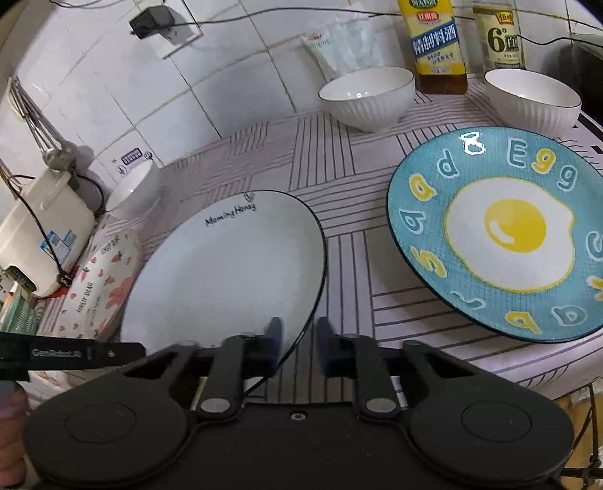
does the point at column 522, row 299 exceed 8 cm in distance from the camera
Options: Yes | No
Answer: Yes
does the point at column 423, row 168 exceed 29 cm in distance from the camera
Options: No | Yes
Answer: No
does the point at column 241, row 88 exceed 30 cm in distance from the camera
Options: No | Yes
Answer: Yes
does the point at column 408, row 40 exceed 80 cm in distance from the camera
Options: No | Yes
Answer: No
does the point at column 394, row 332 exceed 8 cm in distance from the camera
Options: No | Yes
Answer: Yes
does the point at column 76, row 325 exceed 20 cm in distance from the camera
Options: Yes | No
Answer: Yes
